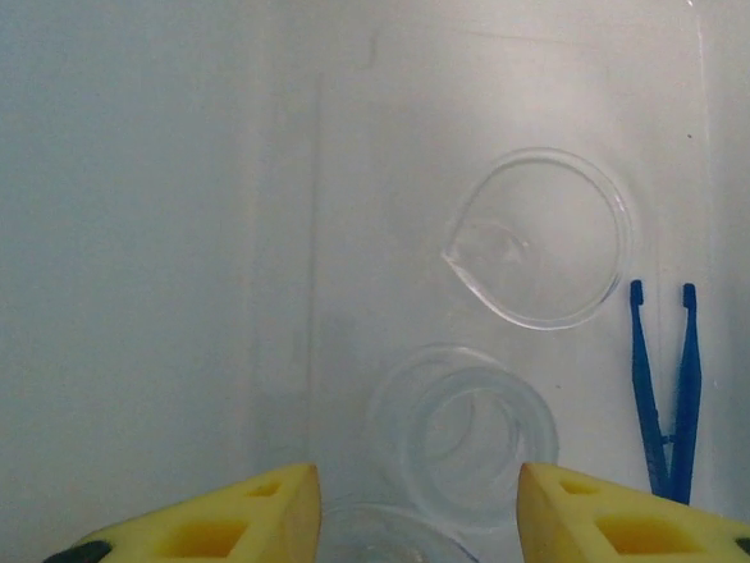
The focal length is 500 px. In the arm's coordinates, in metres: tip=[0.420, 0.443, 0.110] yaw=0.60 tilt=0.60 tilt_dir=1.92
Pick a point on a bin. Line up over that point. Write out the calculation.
Bin: pixel (128, 246)
Going straight down, the gripper lands at: (376, 428)
Error right in the picture ≈ -0.087 m
Error up in the picture ≈ 0.064 m
Picture right, in the arm's axes = (cos(yaw), sin(yaw)) = (cos(0.60), sin(0.60)) = (0.825, 0.565)
Picture up, in the arm's axes = (-sin(yaw), cos(yaw)) = (-0.565, 0.825)
Move = error right × picture right + error up × picture up = -0.087 × (0.825, 0.565) + 0.064 × (-0.565, 0.825) = (-0.108, 0.004) m
Goal = tip + move = (0.420, 0.443) + (-0.108, 0.004) = (0.312, 0.447) m
Length of the move = √((-0.108)² + 0.004²) = 0.108 m
Already lined up (within 0.02 m)? 0.108 ≥ 0.02, so no
